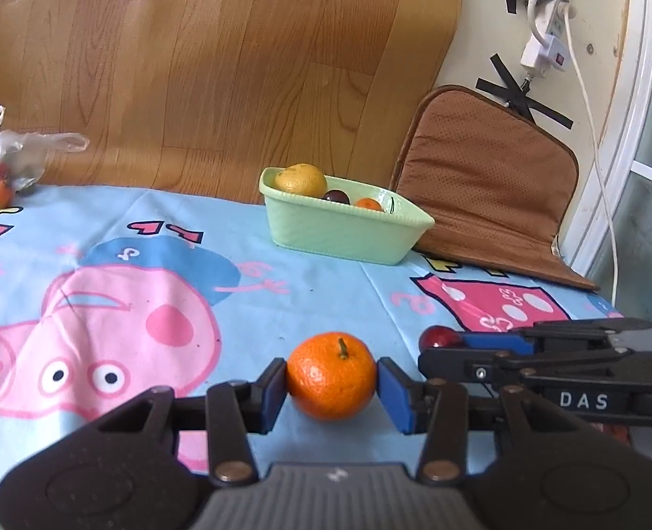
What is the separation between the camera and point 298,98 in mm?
432

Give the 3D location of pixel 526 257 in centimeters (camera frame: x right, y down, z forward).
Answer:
(32.2, -1.6, 50.0)

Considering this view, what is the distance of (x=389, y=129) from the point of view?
477 millimetres

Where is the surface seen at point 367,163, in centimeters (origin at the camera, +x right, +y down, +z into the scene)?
(6.0, -15.0, 49.8)

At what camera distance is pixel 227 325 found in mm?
205

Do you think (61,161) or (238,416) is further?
(61,161)

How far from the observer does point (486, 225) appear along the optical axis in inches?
21.43

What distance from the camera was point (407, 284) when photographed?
31.3 cm

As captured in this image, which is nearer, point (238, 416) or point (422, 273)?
point (238, 416)

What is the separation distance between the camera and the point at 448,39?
1.280ft

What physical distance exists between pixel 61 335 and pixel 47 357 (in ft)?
0.06

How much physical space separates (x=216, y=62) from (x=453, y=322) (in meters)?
0.41

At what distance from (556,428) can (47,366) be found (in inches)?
8.29

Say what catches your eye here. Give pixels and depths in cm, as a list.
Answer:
- small orange mandarin (330, 375): 13.8 cm
- pale green basket (342, 233): 31.8 cm
- cartoon-print cloth (93, 299): 19.0 cm
- yellow citrus (301, 179): 38.5 cm

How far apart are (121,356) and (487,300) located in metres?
0.32

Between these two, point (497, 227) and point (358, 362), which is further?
point (497, 227)

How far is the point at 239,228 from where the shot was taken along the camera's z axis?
0.35m

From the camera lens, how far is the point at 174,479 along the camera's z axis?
0.166 ft
